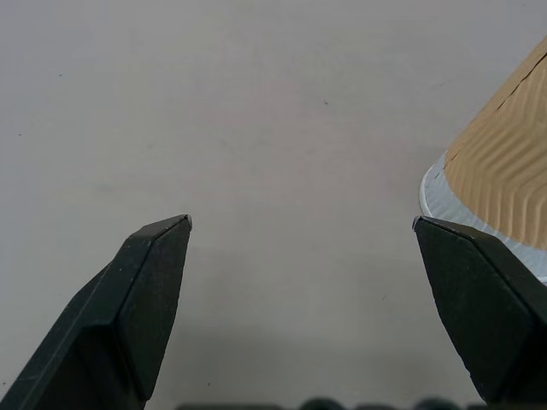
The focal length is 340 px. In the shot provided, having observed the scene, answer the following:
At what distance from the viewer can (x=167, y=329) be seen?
78 millimetres

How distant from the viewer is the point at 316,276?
12.0cm

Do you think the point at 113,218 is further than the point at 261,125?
No

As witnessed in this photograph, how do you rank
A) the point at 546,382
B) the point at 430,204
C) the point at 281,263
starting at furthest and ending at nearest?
the point at 430,204 > the point at 281,263 > the point at 546,382

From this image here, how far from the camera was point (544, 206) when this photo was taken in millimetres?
112

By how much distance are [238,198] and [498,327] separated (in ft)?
0.328

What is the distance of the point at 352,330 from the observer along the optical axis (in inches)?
4.06

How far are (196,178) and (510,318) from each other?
11.8cm

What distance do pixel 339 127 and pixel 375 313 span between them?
10.4 cm

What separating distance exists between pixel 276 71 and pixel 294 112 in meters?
0.040

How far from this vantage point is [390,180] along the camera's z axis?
156mm

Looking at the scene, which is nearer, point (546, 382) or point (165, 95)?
point (546, 382)

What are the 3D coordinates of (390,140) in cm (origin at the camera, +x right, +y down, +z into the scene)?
(6.1, -3.5, 17.5)

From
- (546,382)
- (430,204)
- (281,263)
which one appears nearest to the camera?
(546,382)

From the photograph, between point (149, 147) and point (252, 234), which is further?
point (149, 147)

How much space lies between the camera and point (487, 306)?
0.067 meters

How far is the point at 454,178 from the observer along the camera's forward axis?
0.146 metres

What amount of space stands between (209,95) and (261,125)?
0.036m

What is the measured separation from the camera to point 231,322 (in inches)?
3.98

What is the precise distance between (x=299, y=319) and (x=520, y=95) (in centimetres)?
10.7

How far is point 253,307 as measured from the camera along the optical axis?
0.351 ft

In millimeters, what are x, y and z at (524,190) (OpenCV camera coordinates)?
(87, -6, 115)

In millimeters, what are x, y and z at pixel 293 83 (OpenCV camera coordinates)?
(11, -73, 198)
